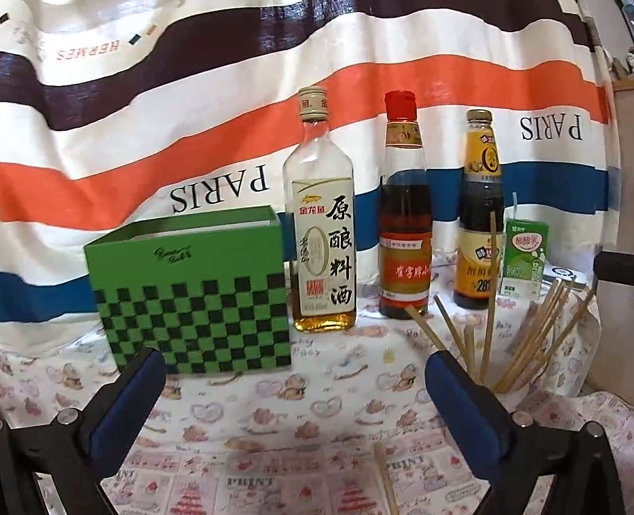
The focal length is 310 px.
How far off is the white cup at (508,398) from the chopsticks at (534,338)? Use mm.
About 86 mm.
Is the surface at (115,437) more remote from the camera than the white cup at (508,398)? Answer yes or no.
No.
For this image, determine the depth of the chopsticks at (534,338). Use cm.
About 28.7 cm.
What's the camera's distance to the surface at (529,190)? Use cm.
About 37.9 cm.
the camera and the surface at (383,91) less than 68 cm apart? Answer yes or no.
Yes.
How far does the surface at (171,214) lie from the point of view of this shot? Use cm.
About 34.3 cm.
